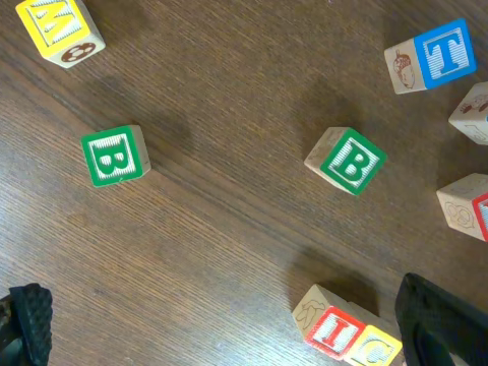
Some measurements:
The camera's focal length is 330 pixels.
Sliding the yellow block near (377, 347) toward the wooden cube near (481, 199)? Push it left or right, as the camera sees it?
A) left
B) right
Answer: B
From the camera's view, does the wooden cube near (481, 199) add to the count of things on the gripper's left side?
A) yes
B) no
Answer: B
